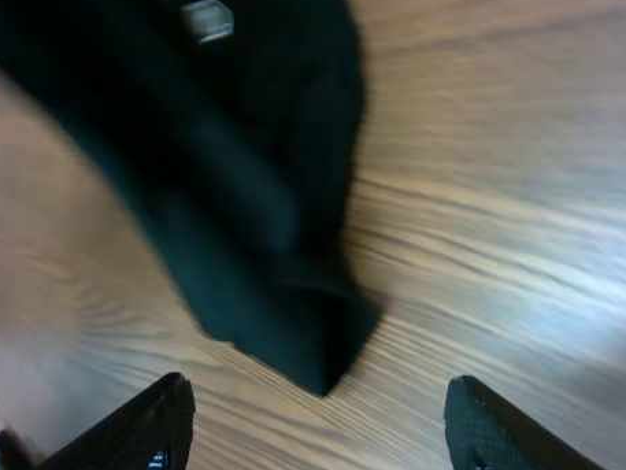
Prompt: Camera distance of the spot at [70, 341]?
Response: About 0.468 m.

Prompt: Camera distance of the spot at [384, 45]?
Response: About 0.303 m.

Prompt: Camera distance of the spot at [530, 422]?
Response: About 0.069 m.

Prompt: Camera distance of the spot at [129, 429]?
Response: About 0.067 m.

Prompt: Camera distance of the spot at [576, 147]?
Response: About 0.224 m.

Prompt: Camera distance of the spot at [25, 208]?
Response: About 0.588 m.

